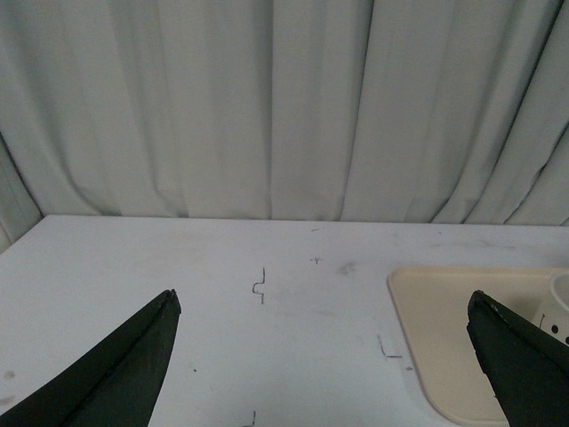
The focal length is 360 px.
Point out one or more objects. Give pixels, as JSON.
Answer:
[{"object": "plate", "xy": [444, 338]}]

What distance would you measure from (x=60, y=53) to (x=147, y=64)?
0.111 m

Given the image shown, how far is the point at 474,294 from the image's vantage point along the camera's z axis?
0.318 ft

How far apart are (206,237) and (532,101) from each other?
0.506 m

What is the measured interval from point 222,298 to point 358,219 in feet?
0.893

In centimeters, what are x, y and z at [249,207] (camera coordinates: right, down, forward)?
(-5.8, -1.8, 58.9)

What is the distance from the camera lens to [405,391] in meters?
0.345

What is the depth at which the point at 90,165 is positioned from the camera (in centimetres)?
54.8

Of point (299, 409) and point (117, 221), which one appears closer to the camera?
point (299, 409)

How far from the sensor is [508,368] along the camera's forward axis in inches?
3.29

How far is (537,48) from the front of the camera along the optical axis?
0.446 m

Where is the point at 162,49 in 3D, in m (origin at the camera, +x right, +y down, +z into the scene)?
(-0.154, -0.214, 0.445)

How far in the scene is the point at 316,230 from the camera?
59.1 cm

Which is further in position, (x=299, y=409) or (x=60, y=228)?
(x=60, y=228)

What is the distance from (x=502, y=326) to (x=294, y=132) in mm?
440

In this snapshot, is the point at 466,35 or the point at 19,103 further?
the point at 19,103

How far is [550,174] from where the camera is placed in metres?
0.541

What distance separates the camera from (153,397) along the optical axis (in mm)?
87
